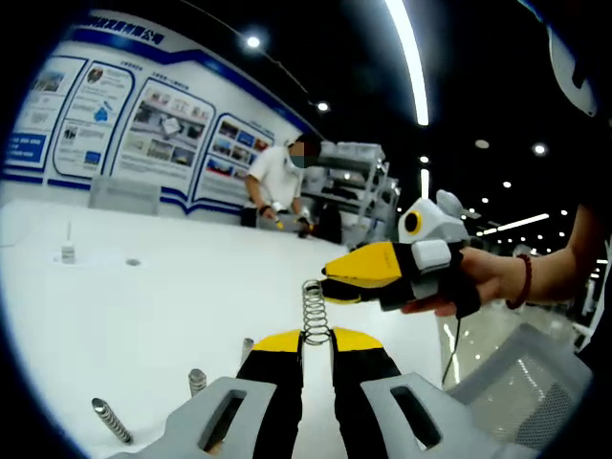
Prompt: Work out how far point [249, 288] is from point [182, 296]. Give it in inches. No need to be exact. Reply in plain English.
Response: A string stretched from point [249, 288] to point [182, 296] would measure 7 in.

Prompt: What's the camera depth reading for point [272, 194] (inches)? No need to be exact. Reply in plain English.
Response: From the lens, point [272, 194] is about 60 in away.

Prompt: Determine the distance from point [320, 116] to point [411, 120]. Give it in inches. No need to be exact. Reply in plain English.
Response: Point [320, 116] and point [411, 120] sit about 65 in from each other.

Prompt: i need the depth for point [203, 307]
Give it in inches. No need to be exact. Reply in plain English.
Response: From the lens, point [203, 307] is about 12 in away.

